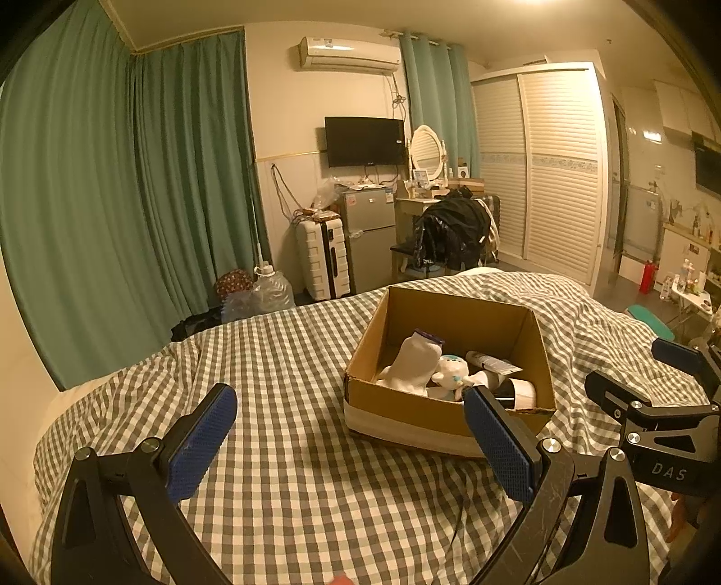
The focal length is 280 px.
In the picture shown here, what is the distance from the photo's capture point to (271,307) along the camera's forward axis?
1.706m

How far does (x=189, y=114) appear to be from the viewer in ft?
5.029

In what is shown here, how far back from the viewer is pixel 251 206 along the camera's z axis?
2084 mm

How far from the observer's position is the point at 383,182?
231.2 cm

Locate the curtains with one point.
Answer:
(112, 202)

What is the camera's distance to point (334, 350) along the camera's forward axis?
1.571 ft

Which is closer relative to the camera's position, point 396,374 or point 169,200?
point 396,374

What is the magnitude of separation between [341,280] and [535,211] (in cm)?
201.4

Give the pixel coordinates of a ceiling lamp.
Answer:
[536, 2]

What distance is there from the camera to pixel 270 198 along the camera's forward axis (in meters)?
2.049

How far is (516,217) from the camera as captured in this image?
2412 mm

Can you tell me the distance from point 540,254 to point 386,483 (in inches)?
110.60

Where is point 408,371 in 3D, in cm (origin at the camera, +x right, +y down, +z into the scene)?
(7.0, 7.7, 31.6)

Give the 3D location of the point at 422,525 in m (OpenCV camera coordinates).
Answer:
(0.076, 0.231, 0.215)

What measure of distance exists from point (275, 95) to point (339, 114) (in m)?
0.574

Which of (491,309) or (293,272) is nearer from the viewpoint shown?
(491,309)

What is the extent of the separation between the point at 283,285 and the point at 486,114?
109.13 inches

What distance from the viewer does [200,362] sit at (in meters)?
0.445
